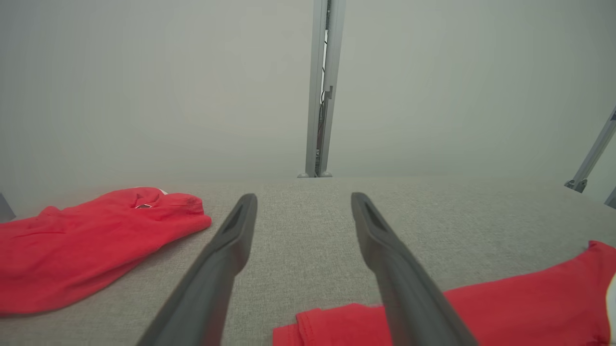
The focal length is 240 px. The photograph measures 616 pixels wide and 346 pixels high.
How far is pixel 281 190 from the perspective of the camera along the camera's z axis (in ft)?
1.283

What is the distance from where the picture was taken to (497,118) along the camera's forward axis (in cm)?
72.7

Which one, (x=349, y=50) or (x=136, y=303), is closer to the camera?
(x=136, y=303)

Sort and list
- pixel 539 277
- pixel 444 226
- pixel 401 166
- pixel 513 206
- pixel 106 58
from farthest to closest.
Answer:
pixel 401 166 → pixel 106 58 → pixel 513 206 → pixel 444 226 → pixel 539 277

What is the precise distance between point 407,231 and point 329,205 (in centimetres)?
11.0

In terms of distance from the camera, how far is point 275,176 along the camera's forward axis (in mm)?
731

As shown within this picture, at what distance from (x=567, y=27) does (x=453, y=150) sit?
45.0 cm

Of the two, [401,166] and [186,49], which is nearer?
[186,49]

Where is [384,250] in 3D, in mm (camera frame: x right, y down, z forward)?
(24, 22, 75)

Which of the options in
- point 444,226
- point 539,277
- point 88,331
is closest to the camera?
point 88,331

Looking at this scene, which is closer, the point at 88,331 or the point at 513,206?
the point at 88,331

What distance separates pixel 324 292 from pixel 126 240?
200mm

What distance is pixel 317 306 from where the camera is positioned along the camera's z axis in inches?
8.01

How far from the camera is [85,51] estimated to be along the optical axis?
1.730 ft

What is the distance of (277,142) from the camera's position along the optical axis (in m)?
0.686

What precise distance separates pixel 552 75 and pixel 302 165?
80.7 cm

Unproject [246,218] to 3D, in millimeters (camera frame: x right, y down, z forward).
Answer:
(-22, 13, 83)

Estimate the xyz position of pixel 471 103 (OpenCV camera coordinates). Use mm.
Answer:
(489, -238, 697)

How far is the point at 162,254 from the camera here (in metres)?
0.248

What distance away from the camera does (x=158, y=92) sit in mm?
589

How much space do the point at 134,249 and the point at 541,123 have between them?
1.103 metres

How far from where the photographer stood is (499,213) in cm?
35.3

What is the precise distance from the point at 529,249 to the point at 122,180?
0.918 meters
